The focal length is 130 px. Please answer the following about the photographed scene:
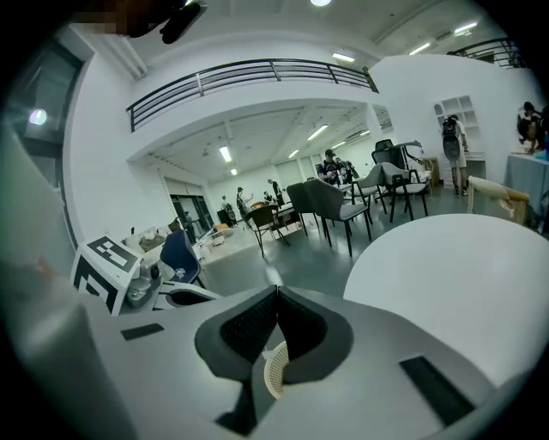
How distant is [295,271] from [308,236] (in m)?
0.81

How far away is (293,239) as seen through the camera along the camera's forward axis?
219.6 cm

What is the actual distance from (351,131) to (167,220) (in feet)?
24.88

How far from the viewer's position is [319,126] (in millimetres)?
3787

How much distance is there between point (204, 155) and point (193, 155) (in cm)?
79.7

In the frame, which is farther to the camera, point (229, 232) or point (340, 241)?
point (229, 232)

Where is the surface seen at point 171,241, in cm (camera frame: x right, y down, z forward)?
(-103.0, 19.6, 106.6)

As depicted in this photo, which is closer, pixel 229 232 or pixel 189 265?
pixel 189 265

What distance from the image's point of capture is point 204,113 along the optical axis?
1.68 metres

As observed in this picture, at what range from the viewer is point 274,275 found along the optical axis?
1.44 meters

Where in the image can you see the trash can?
(275, 369)

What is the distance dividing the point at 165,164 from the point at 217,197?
8.330ft

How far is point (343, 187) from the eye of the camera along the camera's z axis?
2574 mm

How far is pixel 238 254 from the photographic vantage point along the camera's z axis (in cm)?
245.0

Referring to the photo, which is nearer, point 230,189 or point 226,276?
point 226,276

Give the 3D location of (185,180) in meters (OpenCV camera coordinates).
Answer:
(-3.377, -1.521, 4.120)

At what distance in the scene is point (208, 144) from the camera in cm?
304.4

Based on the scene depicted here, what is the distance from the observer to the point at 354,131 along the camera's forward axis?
471.6cm
